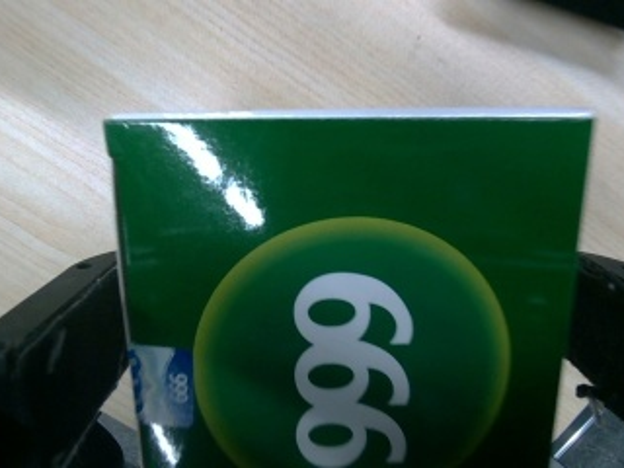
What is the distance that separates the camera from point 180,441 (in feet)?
0.244

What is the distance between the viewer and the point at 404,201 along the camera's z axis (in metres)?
0.066

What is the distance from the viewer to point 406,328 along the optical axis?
0.070 metres

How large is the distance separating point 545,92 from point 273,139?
114mm

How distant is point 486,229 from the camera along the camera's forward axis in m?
0.067

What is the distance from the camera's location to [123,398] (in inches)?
6.16

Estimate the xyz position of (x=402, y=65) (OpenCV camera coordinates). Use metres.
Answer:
(0.029, -0.053, 0.134)

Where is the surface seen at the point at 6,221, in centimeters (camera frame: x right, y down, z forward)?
(-10.4, -0.4, 14.2)

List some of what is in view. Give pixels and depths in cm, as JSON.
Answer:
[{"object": "green box", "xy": [350, 293], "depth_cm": 6.9}]

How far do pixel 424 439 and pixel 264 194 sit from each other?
0.051m

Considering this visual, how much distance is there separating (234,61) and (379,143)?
0.286 ft

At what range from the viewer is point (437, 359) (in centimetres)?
7.1

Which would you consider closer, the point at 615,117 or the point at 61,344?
the point at 61,344

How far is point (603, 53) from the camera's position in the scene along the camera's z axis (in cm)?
13.5

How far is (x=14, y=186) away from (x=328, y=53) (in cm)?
11.2

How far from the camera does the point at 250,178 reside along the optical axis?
6.5 cm
